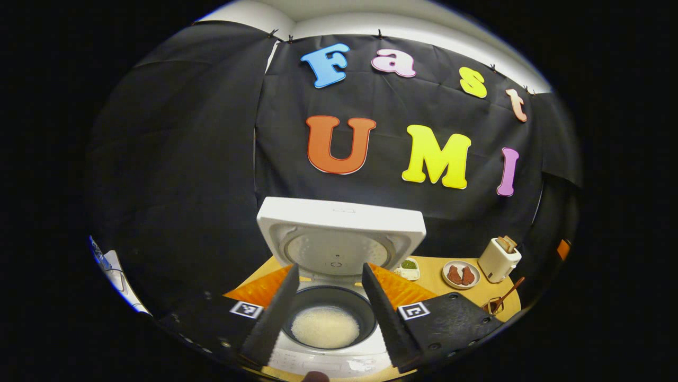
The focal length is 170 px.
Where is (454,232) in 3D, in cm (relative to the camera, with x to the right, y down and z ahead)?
(57.3, 21.6, 68.6)

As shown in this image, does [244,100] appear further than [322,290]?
Yes

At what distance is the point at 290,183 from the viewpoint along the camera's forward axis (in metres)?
0.76

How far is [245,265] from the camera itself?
0.80 meters

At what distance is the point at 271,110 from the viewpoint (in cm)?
67.1

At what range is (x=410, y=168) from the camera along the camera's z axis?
0.69m

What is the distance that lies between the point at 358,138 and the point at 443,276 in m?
0.72

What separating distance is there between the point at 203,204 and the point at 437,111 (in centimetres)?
114.8

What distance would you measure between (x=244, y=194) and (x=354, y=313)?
743mm

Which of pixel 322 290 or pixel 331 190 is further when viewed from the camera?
pixel 331 190

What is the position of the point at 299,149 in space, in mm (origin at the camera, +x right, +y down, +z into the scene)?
(-180, -228, 721)

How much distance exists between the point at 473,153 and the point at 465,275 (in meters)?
0.62

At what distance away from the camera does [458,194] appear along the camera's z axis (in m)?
0.66

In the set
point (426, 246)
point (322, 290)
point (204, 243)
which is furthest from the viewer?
point (426, 246)

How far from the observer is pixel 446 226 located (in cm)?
68.9

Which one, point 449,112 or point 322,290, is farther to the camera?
point 449,112

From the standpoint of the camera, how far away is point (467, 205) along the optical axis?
2.112ft

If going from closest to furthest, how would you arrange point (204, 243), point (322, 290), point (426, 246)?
point (322, 290) → point (204, 243) → point (426, 246)

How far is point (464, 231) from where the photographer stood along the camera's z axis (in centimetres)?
67.2

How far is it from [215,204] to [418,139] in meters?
0.96

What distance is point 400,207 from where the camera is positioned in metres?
0.73

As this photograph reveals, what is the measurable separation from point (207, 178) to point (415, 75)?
1076 millimetres

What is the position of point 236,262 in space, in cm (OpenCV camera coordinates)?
(-57.2, 42.6, 74.1)
